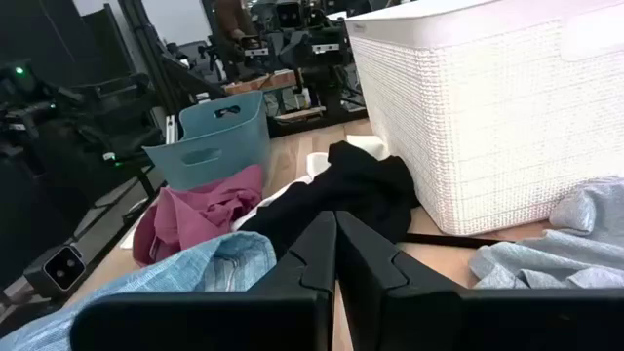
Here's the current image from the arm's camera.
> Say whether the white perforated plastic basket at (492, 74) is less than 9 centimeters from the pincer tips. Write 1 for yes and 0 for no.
0
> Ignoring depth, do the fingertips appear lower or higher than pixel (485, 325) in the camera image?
higher
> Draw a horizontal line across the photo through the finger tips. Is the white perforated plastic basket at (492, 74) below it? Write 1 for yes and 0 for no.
0
